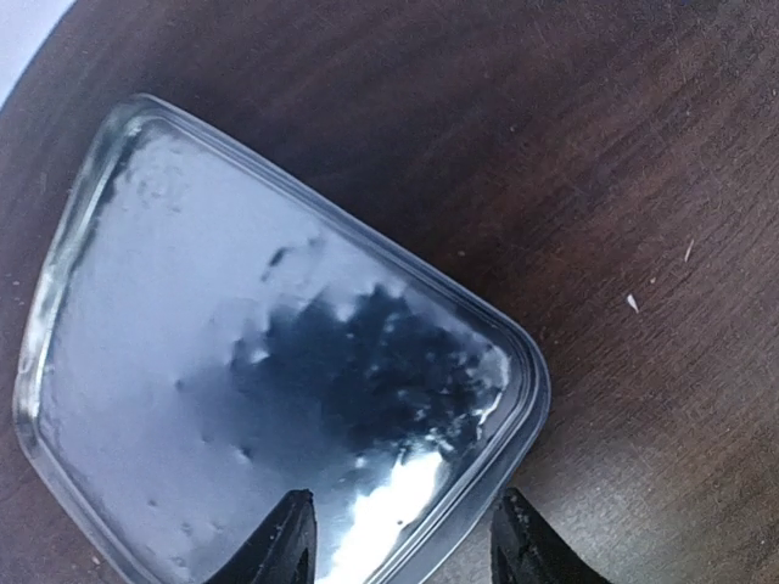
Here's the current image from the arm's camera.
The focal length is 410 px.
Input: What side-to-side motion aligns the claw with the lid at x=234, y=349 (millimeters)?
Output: Left 53 mm.
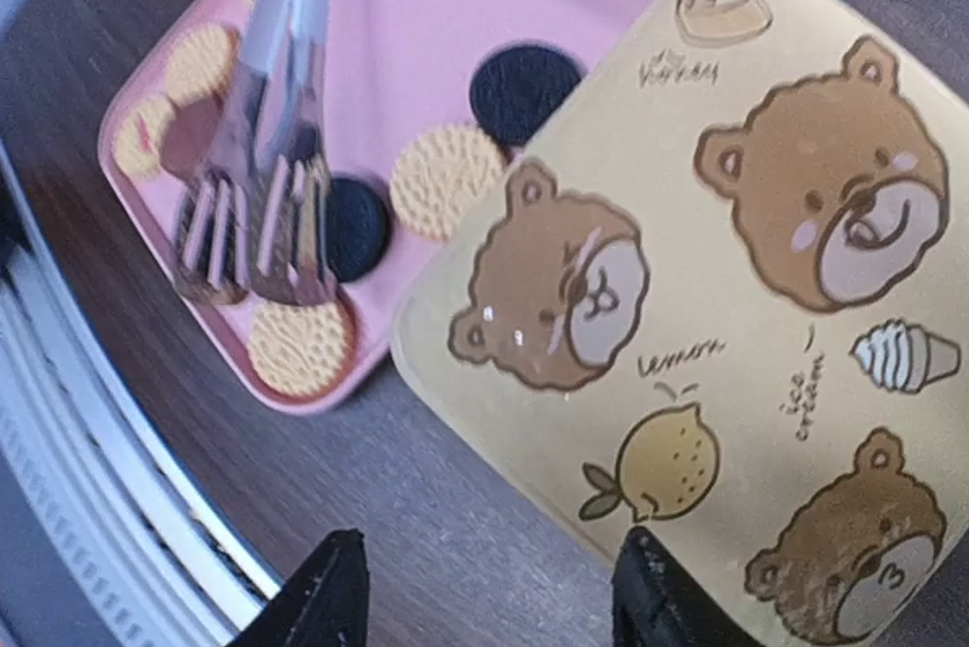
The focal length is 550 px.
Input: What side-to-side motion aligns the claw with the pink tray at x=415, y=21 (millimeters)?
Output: Left 33 mm.
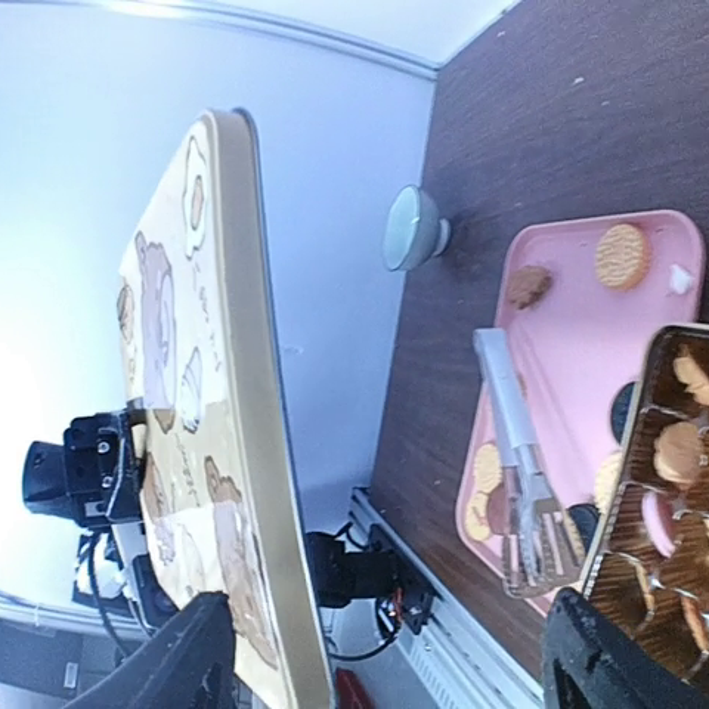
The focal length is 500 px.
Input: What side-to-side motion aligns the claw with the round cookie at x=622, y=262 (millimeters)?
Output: Right 171 mm.
